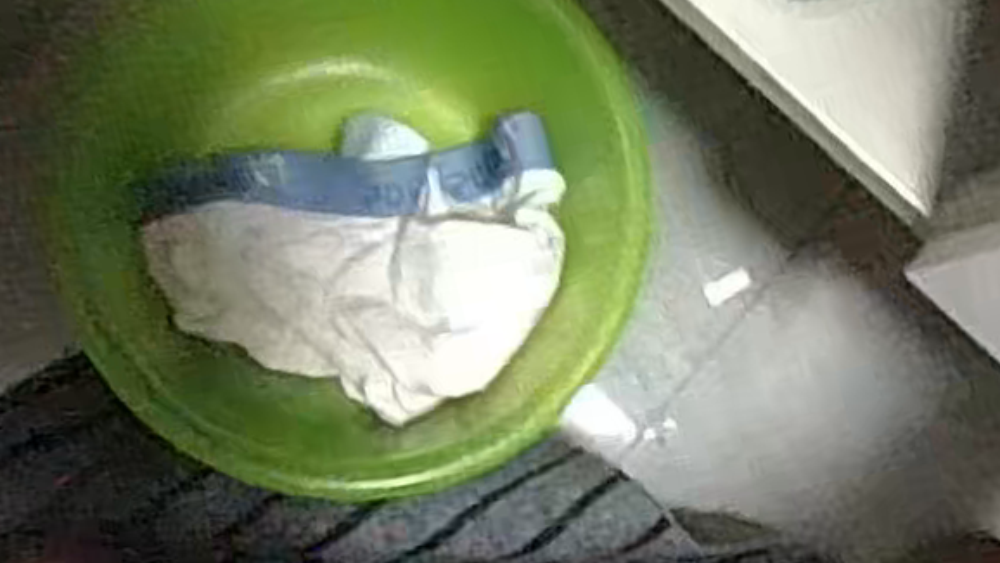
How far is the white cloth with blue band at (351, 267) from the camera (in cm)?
66.6
